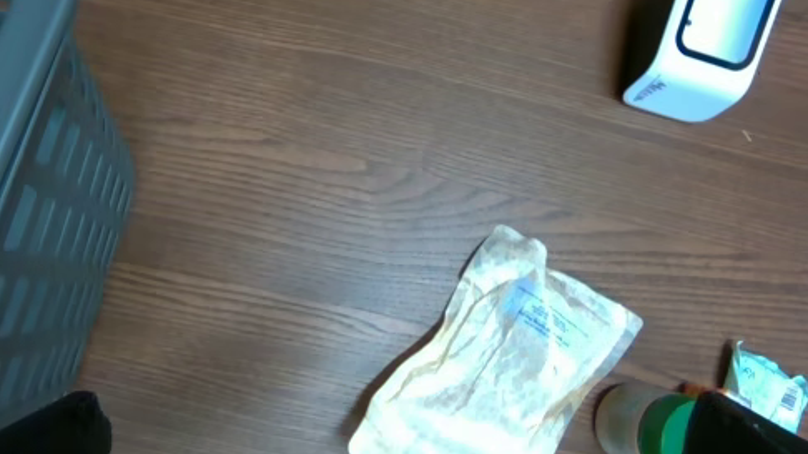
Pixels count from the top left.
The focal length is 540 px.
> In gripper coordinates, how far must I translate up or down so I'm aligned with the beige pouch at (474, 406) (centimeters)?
23.0 down
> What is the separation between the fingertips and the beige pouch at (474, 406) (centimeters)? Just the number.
34.4
